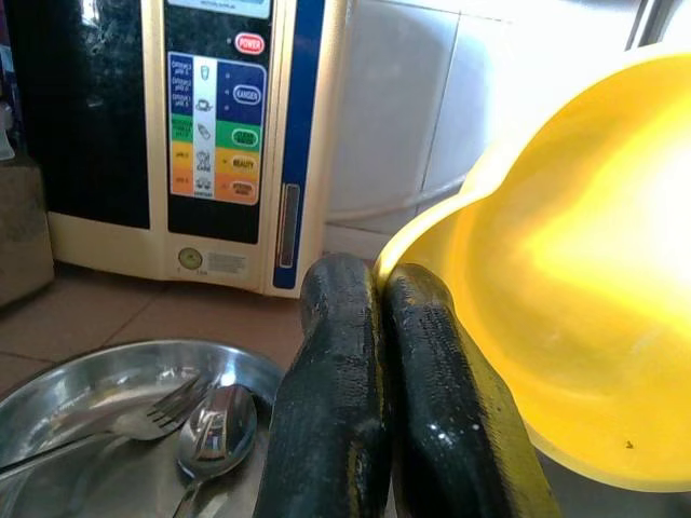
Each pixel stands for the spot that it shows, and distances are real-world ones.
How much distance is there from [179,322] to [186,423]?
0.119 metres

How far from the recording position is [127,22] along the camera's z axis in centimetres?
29.1

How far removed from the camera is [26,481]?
19.5 cm

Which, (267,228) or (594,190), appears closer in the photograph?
(594,190)

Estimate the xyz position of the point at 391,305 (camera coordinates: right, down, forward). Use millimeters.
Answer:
(8, 9, 85)

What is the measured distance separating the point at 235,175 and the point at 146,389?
0.527 ft

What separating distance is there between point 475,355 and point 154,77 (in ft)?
1.033

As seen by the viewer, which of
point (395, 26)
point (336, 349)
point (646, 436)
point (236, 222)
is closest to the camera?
point (336, 349)

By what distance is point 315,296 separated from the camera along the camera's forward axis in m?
0.086

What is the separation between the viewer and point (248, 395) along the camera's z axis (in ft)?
0.856

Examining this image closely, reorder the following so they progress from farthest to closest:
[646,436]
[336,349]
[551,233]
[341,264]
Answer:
[551,233], [646,436], [341,264], [336,349]

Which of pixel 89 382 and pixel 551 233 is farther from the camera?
pixel 89 382

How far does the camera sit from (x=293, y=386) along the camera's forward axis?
0.063 m

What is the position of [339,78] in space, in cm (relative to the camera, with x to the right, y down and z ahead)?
(-0.7, -13.2, 31.6)

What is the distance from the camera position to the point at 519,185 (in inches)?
5.61

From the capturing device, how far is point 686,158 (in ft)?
0.456

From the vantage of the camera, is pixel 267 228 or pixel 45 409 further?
pixel 267 228

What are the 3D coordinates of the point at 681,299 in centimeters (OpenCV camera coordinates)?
(11.7, 1.5, 15.1)

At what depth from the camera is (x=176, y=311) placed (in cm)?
35.7

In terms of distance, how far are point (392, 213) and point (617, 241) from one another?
35.3 centimetres

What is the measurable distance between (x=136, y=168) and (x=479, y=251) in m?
0.280

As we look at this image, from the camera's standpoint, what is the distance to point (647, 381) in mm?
144

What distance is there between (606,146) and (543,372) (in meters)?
0.079
